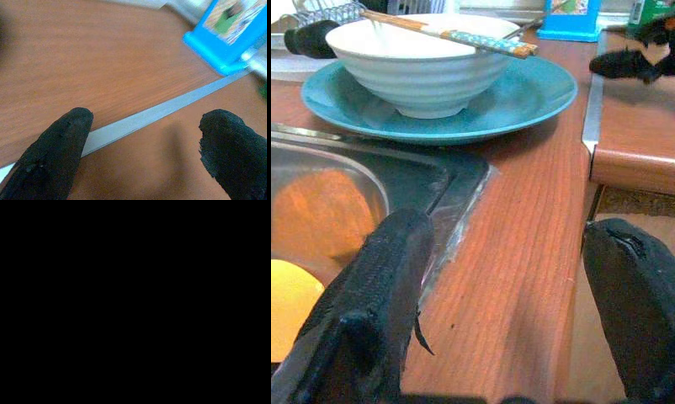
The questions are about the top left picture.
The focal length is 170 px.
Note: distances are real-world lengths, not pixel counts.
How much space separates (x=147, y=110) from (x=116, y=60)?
0.240 ft

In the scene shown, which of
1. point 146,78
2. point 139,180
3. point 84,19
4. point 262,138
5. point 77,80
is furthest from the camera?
point 84,19

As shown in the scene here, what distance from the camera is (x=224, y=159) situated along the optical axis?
7.5 cm

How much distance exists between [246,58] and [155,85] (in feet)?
0.911

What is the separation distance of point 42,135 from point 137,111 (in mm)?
96

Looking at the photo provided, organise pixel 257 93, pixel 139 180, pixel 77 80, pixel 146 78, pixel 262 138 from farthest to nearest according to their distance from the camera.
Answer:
pixel 257 93 > pixel 146 78 > pixel 77 80 > pixel 139 180 > pixel 262 138

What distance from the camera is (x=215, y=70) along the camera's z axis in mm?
280

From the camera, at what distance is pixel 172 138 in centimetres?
14.9

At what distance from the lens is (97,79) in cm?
16.2

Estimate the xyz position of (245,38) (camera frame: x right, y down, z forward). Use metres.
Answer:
(0.182, -0.097, 0.268)

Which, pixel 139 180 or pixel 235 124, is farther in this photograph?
pixel 139 180

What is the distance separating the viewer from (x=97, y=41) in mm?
205

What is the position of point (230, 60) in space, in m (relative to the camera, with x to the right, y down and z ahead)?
(0.170, -0.067, 0.290)

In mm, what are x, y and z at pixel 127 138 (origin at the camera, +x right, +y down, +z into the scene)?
(-4, 32, 133)

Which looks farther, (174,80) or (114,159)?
(174,80)

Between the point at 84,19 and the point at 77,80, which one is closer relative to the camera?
the point at 77,80

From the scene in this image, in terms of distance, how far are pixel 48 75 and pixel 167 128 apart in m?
0.115

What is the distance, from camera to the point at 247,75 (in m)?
0.314

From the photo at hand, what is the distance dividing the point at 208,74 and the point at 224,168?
21.6cm

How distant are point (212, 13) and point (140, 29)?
13.1cm

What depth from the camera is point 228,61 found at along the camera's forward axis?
0.954 feet

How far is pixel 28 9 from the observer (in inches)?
7.70

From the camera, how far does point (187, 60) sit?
0.269 m
